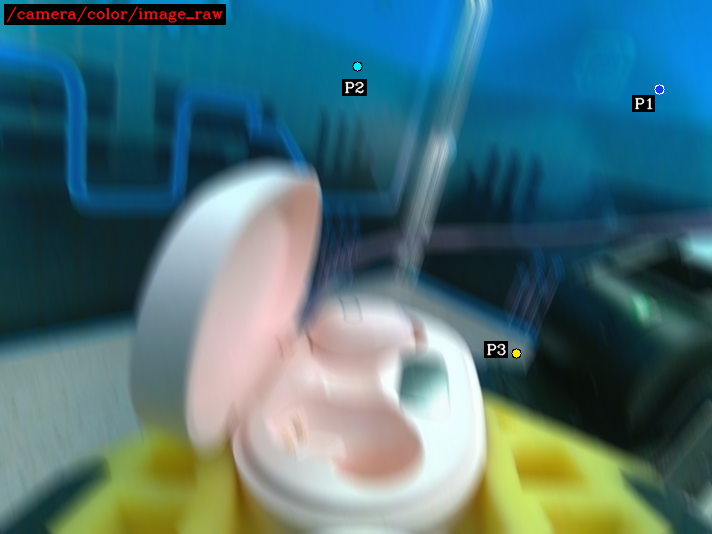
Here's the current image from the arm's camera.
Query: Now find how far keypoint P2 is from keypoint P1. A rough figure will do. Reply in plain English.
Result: About 47 centimeters, straight-line.
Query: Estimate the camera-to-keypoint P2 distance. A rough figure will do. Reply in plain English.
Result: It's 70 centimeters away.
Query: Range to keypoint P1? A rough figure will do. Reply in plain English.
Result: I'd say 67 centimeters.
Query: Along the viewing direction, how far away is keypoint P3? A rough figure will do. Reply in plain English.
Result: It's about 71 centimeters away.
